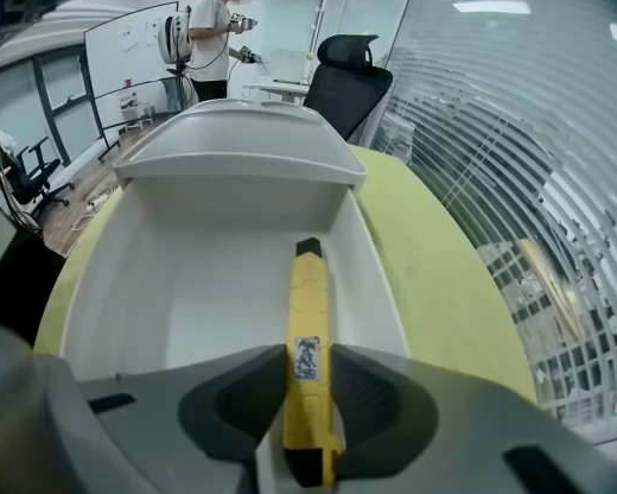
What is the Euclidean distance between the point at <370, 138> and the raised lid at pixel <240, 147>?

768 mm.

What is the Euclidean distance between the point at <400, 309> and the open white box at pixel <202, 299>?

175 mm.

What is the Euclidean distance between the yellow utility knife at pixel <306, 337> and the point at <231, 291>?

68 mm.

What is the Euclidean distance between the point at <179, 247> and the point at <440, 124>?

598 mm.

What is the Euclidean distance between the point at <218, 303> and the point at <242, 321>?

23 mm.

Does the point at <400, 309> fall at a range of less than 300 mm from the camera?

Yes.

Of the two, the raised lid at pixel <240, 147> and the yellow utility knife at pixel <306, 337>, which one is farther back?

The raised lid.

